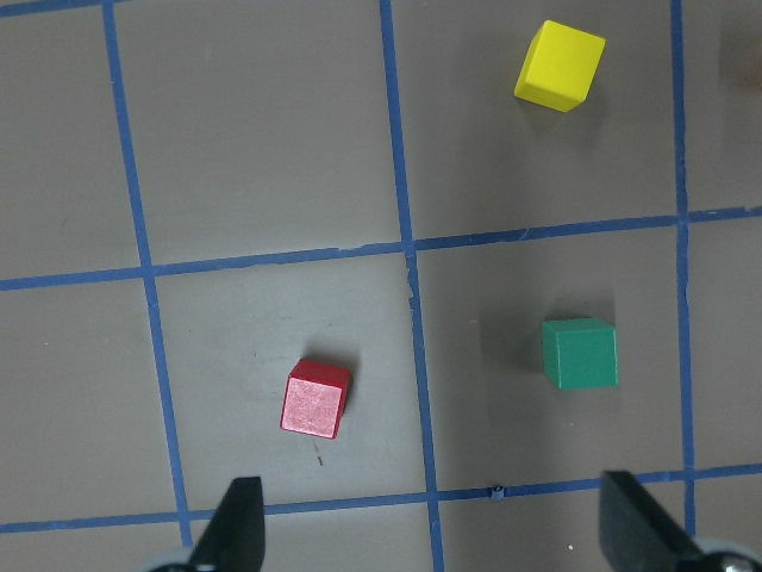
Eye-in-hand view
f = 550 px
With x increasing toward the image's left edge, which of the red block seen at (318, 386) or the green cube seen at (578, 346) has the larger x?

the red block

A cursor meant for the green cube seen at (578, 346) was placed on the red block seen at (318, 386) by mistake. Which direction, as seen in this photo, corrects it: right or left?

right

